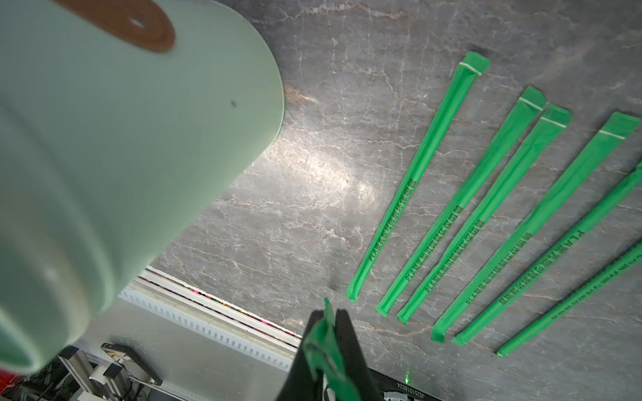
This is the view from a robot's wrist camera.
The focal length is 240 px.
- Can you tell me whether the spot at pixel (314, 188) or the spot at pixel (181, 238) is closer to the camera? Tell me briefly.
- The spot at pixel (314, 188).
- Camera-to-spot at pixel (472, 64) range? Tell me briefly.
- I'd say 130 mm.
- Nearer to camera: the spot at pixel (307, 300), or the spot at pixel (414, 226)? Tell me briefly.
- Looks like the spot at pixel (414, 226).
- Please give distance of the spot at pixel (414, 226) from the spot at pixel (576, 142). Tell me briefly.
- Approximately 113 mm.
